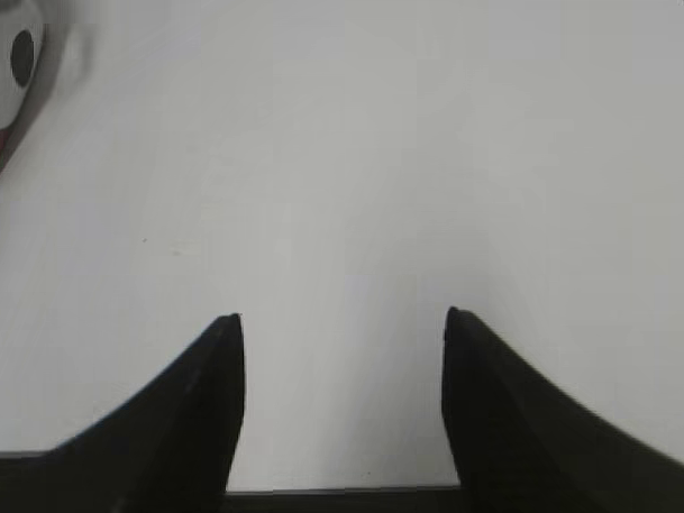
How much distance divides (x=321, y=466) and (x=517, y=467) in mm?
261

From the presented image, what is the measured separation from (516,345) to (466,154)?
15.2cm

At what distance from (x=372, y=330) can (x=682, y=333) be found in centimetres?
18.9

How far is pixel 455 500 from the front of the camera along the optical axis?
30.6cm

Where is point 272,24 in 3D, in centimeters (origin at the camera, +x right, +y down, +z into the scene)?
(-6.5, -21.6, 50.7)

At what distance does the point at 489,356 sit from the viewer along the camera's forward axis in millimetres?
97

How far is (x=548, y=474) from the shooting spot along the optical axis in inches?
2.64

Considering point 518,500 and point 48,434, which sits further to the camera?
point 48,434

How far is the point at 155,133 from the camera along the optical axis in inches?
17.93

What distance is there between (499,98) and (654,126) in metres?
0.116

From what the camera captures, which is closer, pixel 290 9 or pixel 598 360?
pixel 598 360

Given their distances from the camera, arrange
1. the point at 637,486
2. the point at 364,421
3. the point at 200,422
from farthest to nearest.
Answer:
the point at 364,421 > the point at 200,422 > the point at 637,486

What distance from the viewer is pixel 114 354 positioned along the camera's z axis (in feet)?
1.198

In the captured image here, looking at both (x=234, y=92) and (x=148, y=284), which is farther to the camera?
(x=234, y=92)

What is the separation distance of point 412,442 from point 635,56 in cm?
36.1

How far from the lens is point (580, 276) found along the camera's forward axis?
1.188 feet

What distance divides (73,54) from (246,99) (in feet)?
0.592

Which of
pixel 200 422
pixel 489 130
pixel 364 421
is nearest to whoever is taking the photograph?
pixel 200 422

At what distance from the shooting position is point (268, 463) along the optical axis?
12.77 inches

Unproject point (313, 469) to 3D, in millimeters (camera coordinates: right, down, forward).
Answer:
(-16, 121, 321)

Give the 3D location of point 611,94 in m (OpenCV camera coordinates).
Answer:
(0.213, -0.128, 0.432)

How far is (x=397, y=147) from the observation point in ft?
1.399

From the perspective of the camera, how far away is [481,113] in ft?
1.426
